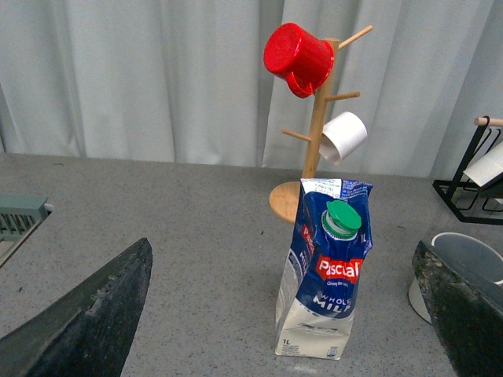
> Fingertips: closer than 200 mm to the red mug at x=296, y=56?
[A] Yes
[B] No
B
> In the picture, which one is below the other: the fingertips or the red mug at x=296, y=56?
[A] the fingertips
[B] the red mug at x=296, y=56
A
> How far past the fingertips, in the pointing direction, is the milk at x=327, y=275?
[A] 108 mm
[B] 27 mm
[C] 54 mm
A
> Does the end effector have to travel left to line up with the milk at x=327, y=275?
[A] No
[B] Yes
A
